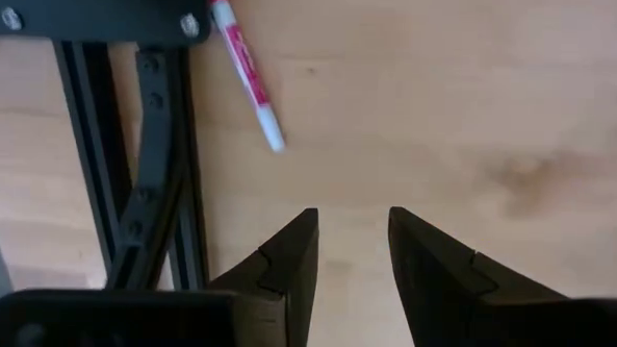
Which way should you move, and how far in each direction, so you point directly at the red-and-white marker at pixel x=245, y=68 in mm?
left: 51; up: 40
Is the gripper going to be short of the red-and-white marker at pixel x=245, y=68 even after moving 200 millimeters in the direction it points? True or false?
false
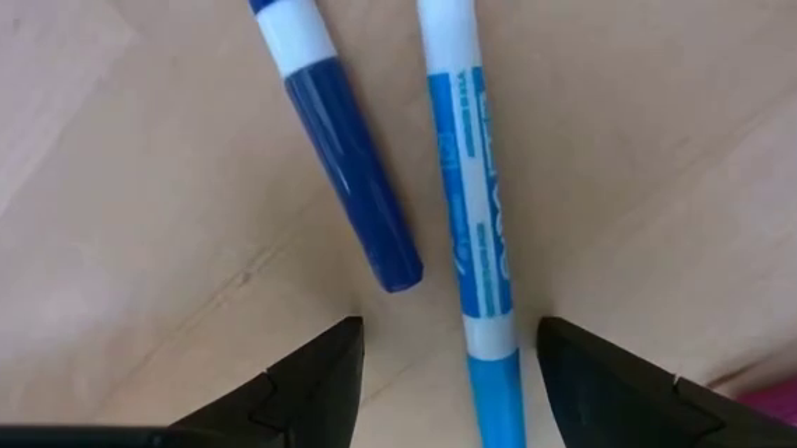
Which way should you move, and how far in each direction, so you point directly at the light-blue marker at pixel x=474, y=210 in mm?
right: 5; up: 34
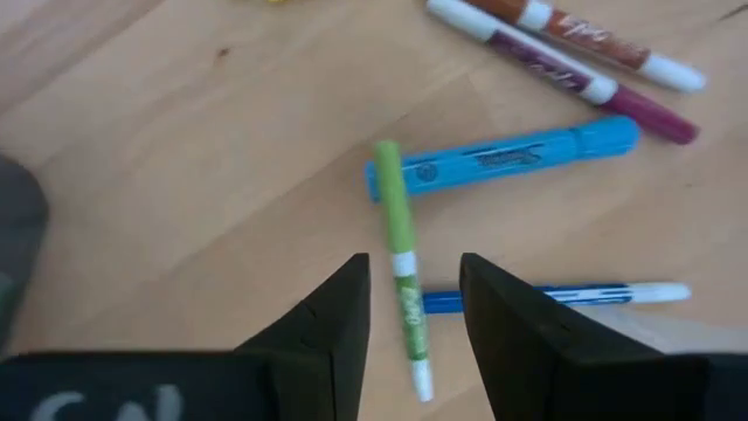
Which way should you move, and how far in each direction, so you point directly at the light blue marker at pixel x=503, y=158 in mm?
right: 45; up: 19
